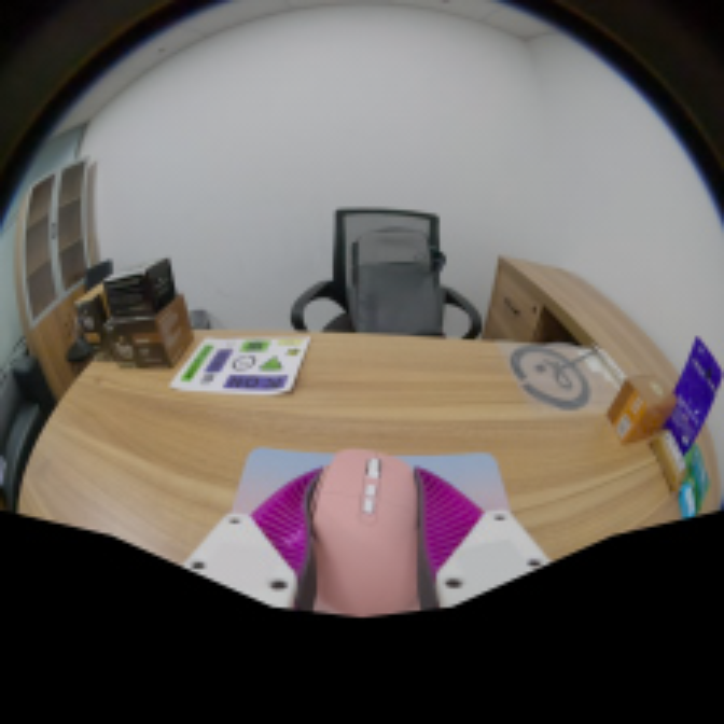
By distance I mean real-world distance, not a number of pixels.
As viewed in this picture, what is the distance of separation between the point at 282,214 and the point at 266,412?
1.369 m

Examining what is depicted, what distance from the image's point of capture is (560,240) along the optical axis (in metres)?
1.303

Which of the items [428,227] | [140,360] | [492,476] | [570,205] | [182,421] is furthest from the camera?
[570,205]

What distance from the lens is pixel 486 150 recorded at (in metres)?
1.078

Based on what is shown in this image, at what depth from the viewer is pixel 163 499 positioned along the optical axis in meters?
0.210

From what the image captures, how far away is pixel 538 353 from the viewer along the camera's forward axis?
1.465ft

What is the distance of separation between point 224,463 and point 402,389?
239 mm

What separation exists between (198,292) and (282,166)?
3.150 feet

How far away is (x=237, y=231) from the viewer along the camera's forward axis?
1389 millimetres

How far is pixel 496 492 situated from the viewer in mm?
236

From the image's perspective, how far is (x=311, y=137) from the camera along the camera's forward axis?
1101 mm

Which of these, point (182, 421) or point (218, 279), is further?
point (218, 279)

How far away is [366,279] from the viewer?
0.959 meters

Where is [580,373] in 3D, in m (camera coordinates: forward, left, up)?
(0.399, -0.395, -0.022)

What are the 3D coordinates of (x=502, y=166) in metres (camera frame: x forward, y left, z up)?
(1.118, -0.766, 1.065)

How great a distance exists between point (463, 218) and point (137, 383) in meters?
1.565

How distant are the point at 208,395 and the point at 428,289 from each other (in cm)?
82.0

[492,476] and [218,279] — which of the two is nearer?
[492,476]

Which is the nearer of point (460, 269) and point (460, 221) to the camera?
point (460, 221)

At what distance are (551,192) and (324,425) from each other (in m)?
1.774

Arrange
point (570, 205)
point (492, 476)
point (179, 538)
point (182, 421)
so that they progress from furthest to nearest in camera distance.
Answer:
point (570, 205) > point (182, 421) > point (492, 476) > point (179, 538)

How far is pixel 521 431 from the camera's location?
11.99 inches

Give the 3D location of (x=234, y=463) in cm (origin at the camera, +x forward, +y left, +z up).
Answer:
(26.4, 13.6, -10.9)
